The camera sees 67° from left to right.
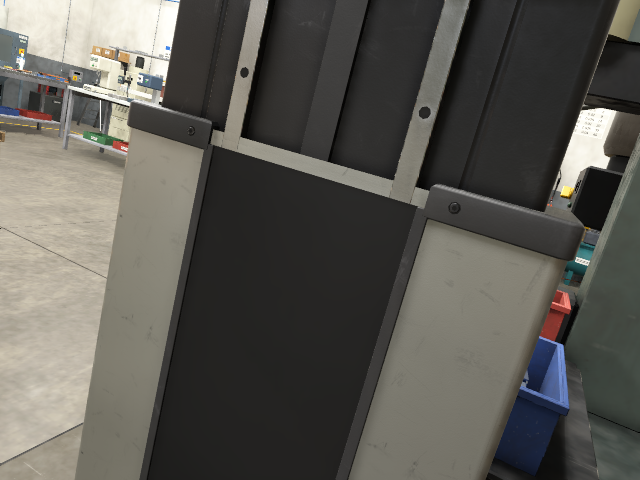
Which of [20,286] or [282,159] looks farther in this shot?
[20,286]

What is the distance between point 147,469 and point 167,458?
0.062 feet

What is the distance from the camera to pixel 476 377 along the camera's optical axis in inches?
8.51

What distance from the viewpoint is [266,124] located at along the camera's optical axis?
0.837ft

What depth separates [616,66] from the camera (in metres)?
0.890

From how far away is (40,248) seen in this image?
317.1 cm

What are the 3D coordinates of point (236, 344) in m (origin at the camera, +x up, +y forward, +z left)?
(-0.058, 0.270, 0.046)

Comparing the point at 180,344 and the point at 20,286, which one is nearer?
the point at 180,344

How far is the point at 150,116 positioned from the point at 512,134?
0.194 metres

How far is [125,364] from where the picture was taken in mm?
309

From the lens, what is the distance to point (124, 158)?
7.692 metres

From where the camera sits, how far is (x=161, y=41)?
10002 mm

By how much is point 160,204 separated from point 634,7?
944 mm

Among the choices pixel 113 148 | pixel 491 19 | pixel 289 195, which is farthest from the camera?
pixel 113 148

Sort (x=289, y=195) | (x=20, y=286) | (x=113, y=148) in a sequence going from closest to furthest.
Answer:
(x=289, y=195), (x=20, y=286), (x=113, y=148)

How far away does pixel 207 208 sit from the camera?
0.269 m

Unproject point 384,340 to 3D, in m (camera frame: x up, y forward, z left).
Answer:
(-0.048, 0.231, -0.031)

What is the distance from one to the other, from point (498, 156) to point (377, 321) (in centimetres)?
9.3

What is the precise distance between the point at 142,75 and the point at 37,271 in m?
4.419

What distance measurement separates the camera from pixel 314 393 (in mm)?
252

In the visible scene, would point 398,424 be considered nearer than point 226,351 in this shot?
Yes

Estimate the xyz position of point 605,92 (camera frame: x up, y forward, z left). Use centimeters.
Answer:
(27.3, 90.1, -52.8)

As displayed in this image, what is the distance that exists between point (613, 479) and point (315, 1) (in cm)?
83.0
